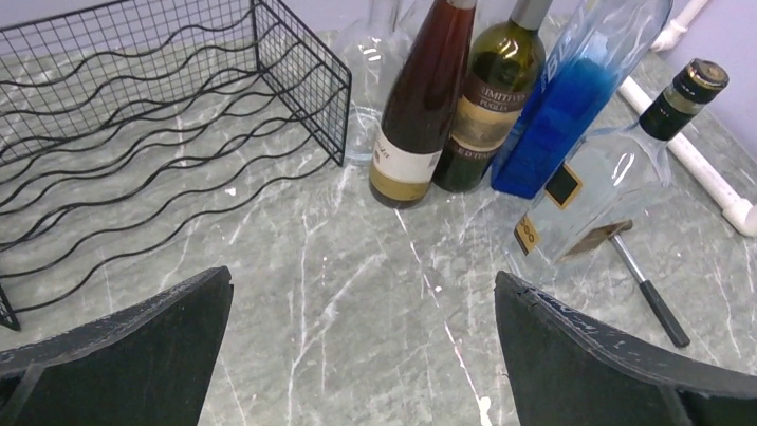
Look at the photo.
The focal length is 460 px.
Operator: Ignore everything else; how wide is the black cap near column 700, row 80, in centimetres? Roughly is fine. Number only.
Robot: 3
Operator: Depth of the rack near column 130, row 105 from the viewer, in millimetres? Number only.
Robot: 557
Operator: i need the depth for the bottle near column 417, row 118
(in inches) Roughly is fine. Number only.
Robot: 17
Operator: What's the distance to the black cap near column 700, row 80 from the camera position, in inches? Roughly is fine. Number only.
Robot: 12
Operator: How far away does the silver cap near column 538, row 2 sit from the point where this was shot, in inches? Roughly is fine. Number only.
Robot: 15
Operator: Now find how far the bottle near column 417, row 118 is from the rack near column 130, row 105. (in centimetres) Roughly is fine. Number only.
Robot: 37
